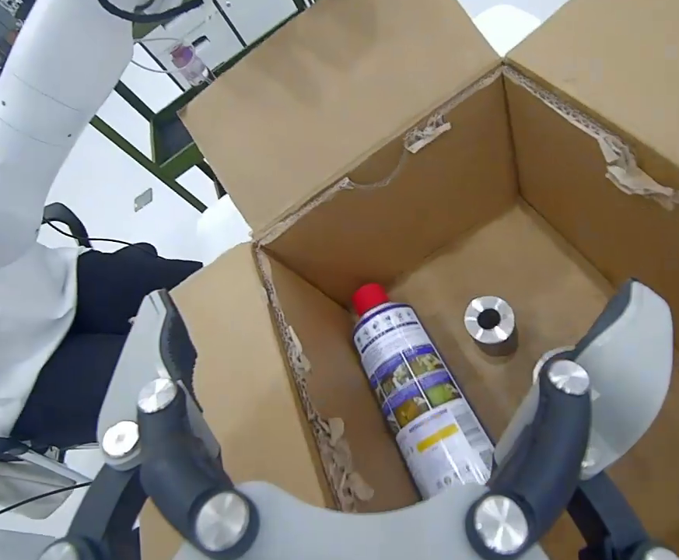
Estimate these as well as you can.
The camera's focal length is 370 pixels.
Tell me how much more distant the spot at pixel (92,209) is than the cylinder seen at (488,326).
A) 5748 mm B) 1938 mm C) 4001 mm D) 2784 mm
B) 1938 mm
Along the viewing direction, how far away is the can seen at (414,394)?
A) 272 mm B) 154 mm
A) 272 mm
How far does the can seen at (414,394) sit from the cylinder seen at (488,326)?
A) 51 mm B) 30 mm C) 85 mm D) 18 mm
C) 85 mm
